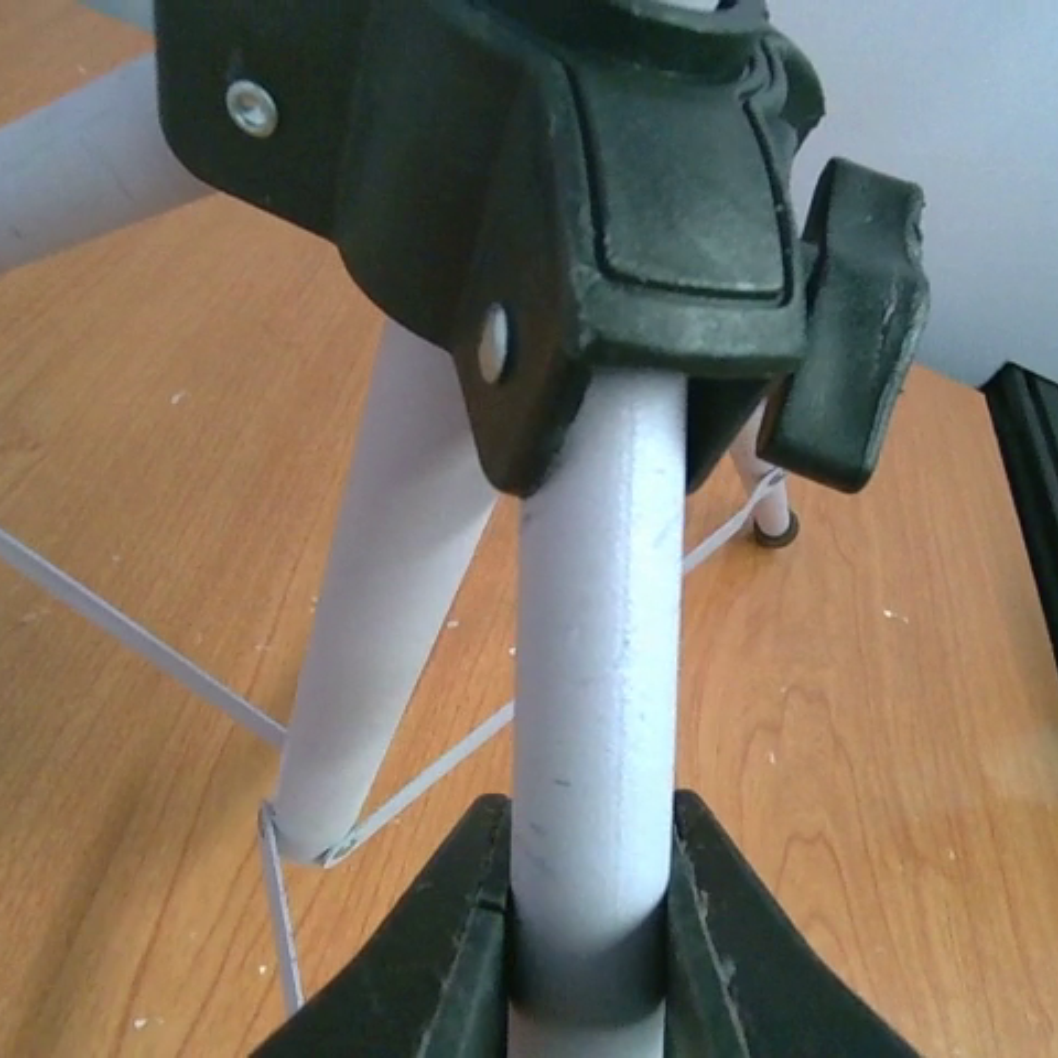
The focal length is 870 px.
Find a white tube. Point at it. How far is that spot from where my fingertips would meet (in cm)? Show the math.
Where the fingertips would meet: at (584, 847), depth ≈ 9.5 cm
White tube: at (598, 618), depth ≈ 6.1 cm
Ahead = object depth − fingertip depth = 6.1 − 9.5 = -3.4 cm
Right of the fingertips ≈ 0.0 cm
Down from the fingertips ≈ -2.9 cm
Total distance = √(ahead² + right² + down²) = √((-3.4)² + 0.0² + (-2.9)²) = 4.5 cm
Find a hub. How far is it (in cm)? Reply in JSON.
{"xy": [624, 179], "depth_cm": 5.6}
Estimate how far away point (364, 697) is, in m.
0.137
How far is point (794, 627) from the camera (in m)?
0.363
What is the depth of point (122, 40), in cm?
46.3
